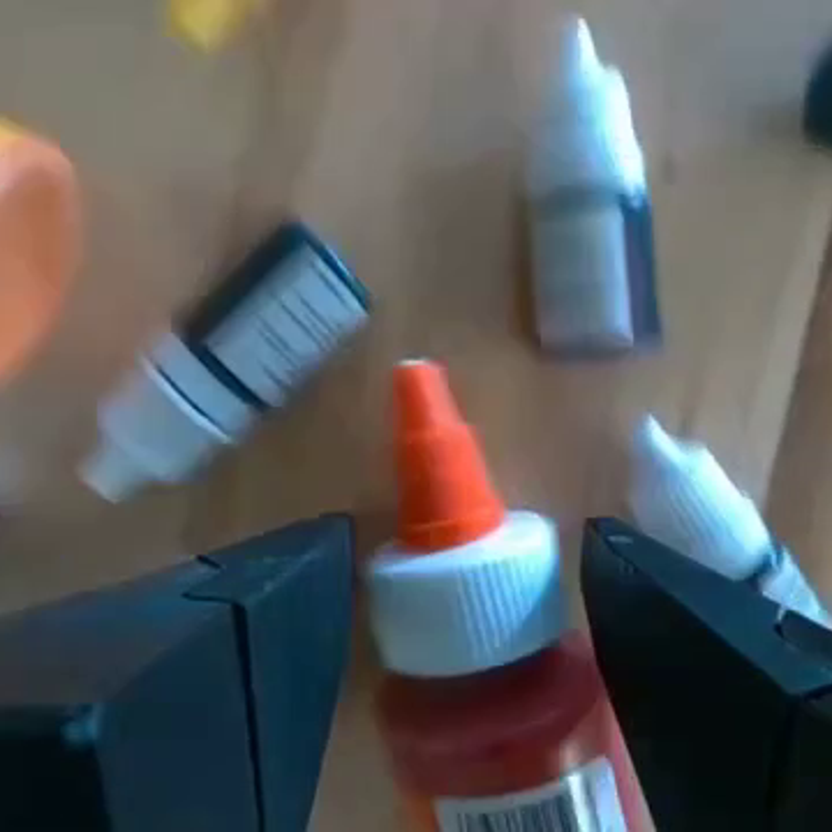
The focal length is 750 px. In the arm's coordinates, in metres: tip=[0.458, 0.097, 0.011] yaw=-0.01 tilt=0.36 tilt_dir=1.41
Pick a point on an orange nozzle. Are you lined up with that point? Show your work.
Orange nozzle: pixel (451, 509)
Where the gripper would land: (477, 547)
Error right in the image ≈ -0.005 m
Error up in the image ≈ 0.007 m
Image right, in the arm's axes = (cos(yaw), sin(yaw)) = (cos(-0.01), sin(-0.01)) = (1.000, -0.010)
Image up, in the arm's axes = (-sin(yaw), cos(yaw)) = (0.010, 1.000)
Move = error right × image right + error up × image up = -0.005 × (1.000, -0.010) + 0.007 × (0.010, 1.000) = (-0.005, 0.007) m
Target = tip + move = (0.458, 0.097) + (-0.005, 0.007) = (0.453, 0.104) m
Distance to move = √((-0.005)² + 0.007²) = 0.009 m
Lined up (within 0.02 m)? 0.009 < 0.02, so yes
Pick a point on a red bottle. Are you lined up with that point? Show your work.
Red bottle: pixel (502, 740)
Where the gripper would land: (477, 547)
Error right in the image ≈ 0.000 m
Error up in the image ≈ -0.021 m
Image right, in the arm's axes = (cos(yaw), sin(yaw)) = (cos(-0.01), sin(-0.01)) = (1.000, -0.010)
Image up, in the arm's axes = (-sin(yaw), cos(yaw)) = (0.010, 1.000)
Move = error right × image right + error up × image up = 0.000 × (1.000, -0.010) + (-0.021) × (0.010, 1.000) = (0.000, -0.021) m
Target = tip + move = (0.458, 0.097) + (0.000, -0.021) = (0.458, 0.076) m
Distance to move = √(0.000² + (-0.021)²) = 0.021 m
Lined up (within 0.02 m)? 0.021 ≥ 0.02, so no
